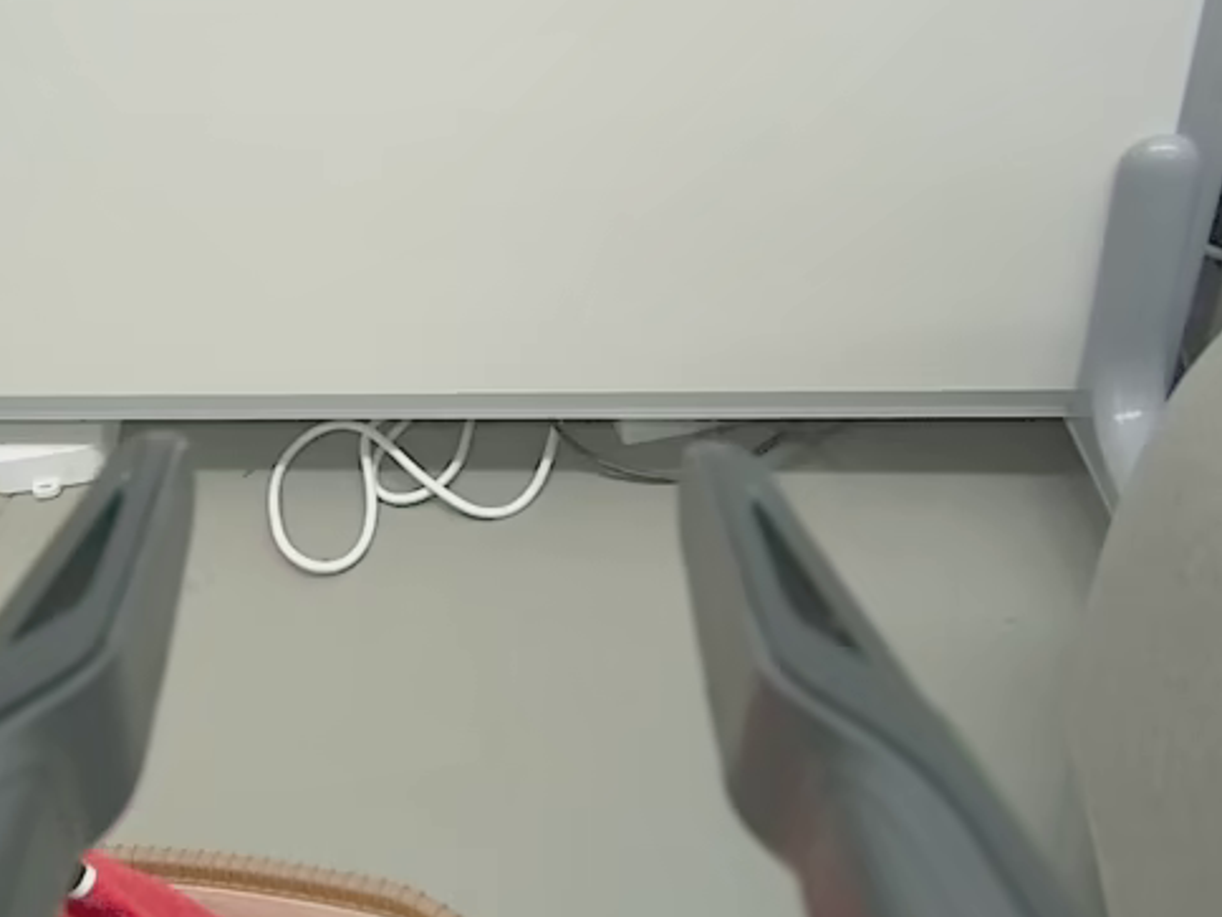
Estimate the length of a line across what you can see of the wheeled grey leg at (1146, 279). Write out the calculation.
Physical size ≈ 20.6 cm
Edge pixels: (1106, 500), (1173, 135)
Size in pixels = √((1173 − 1106)² + (500 − 135)²) = 371 px
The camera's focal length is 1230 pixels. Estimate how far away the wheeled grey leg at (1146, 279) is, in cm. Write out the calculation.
Depth = focal length × physical size / size in pixels = 1230 × 20.6 / 371 = 68.3 cm
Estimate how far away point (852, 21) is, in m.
0.631
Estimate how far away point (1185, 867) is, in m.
0.357
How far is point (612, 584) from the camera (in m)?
0.769
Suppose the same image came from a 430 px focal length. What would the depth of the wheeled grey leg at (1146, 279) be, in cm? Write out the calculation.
Depth = focal length × physical size / size in pixels = 430 × 20.6 / 371 = 23.9 cm
